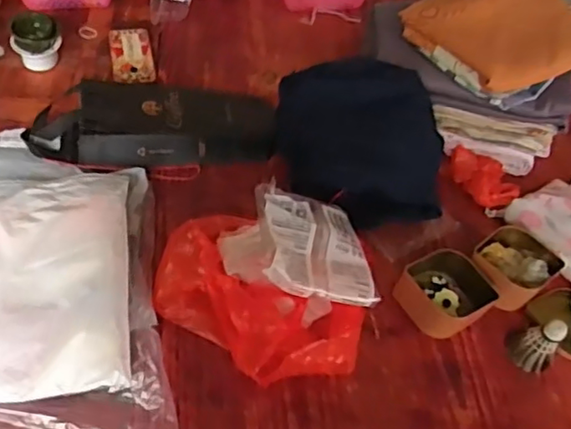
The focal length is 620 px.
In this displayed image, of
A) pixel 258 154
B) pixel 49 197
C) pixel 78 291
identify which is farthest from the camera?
pixel 258 154

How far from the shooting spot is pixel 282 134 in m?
0.957

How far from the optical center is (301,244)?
79.3 centimetres

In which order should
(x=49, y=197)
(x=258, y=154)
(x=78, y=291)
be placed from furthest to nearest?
1. (x=258, y=154)
2. (x=49, y=197)
3. (x=78, y=291)

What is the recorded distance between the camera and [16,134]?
0.947m

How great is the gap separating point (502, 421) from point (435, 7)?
0.637 m

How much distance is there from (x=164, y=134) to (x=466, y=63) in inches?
19.05

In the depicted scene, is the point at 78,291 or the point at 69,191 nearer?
the point at 78,291

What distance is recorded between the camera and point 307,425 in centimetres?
76.4

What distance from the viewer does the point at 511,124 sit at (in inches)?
39.81

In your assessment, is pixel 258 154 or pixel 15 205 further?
pixel 258 154

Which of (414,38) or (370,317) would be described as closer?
(370,317)

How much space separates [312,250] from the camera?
2.623 feet

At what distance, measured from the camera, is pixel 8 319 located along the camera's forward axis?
732 millimetres

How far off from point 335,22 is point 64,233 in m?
0.733

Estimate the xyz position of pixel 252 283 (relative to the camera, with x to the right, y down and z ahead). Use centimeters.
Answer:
(-4.4, 9.2, 82.5)

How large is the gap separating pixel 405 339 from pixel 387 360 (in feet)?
0.142

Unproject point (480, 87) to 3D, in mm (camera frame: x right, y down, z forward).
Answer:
(300, -197, 973)

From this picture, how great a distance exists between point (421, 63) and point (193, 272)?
0.509 meters

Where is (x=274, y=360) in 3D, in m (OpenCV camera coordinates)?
(-0.014, 0.175, 0.757)

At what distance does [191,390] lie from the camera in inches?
29.94

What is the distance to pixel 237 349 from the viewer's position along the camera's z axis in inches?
30.75

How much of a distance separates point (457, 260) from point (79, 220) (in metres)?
0.530
